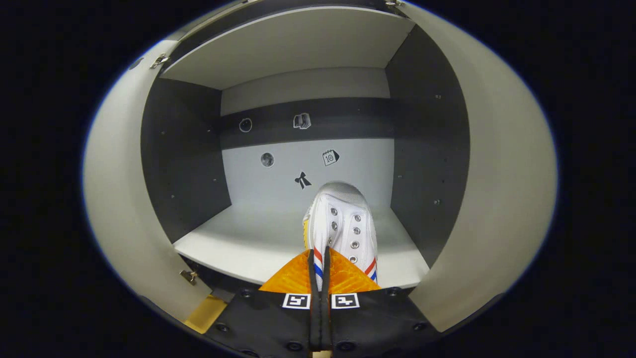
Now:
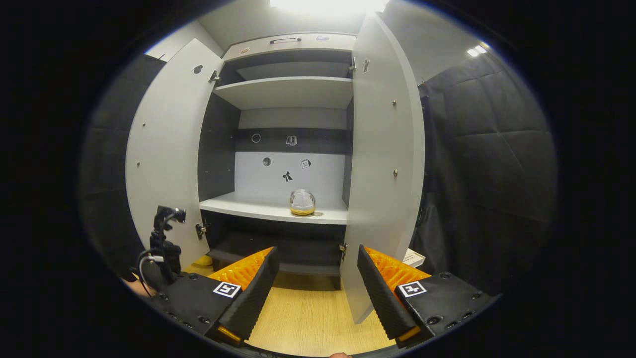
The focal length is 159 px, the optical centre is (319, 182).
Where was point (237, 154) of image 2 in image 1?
[225, 153]
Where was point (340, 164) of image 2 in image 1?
[386, 154]
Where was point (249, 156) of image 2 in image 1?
[241, 154]
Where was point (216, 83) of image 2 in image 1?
[164, 66]
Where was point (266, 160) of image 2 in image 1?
[266, 157]
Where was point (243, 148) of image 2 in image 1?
[231, 144]
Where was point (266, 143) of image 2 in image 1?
[262, 131]
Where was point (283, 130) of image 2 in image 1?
[286, 107]
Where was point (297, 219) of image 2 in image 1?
hidden
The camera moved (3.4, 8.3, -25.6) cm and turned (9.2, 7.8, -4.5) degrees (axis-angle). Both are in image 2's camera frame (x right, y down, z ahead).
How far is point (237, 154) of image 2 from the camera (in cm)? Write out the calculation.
Same point in image 1: (225, 153)
Lens distortion: too large to triangulate
Estimated depth ≈ 64.1 cm
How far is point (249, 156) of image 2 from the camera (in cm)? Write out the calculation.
Same point in image 1: (241, 154)
Lens distortion: too large to triangulate
Estimated depth ≈ 64.4 cm
